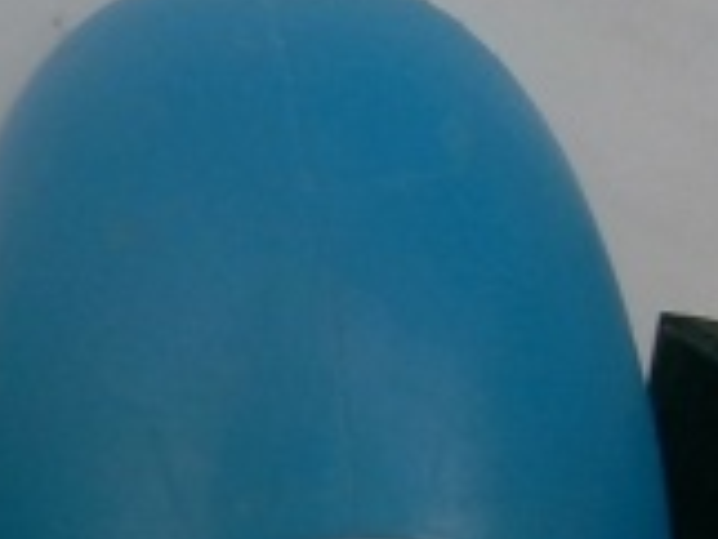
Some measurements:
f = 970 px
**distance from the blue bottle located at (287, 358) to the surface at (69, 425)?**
18 millimetres.

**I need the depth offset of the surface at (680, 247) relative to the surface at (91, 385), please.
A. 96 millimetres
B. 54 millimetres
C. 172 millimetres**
C.

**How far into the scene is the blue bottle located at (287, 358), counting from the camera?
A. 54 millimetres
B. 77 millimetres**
B.

